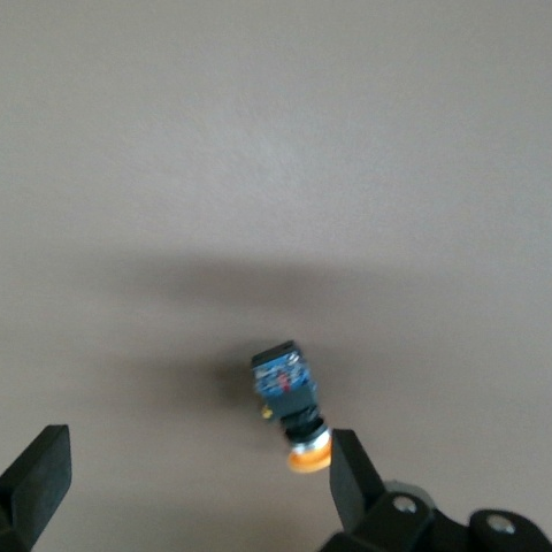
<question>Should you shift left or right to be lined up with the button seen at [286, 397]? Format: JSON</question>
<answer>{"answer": "right"}</answer>
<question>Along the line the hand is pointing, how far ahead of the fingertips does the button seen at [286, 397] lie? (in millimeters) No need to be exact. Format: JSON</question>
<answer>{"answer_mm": 122}</answer>
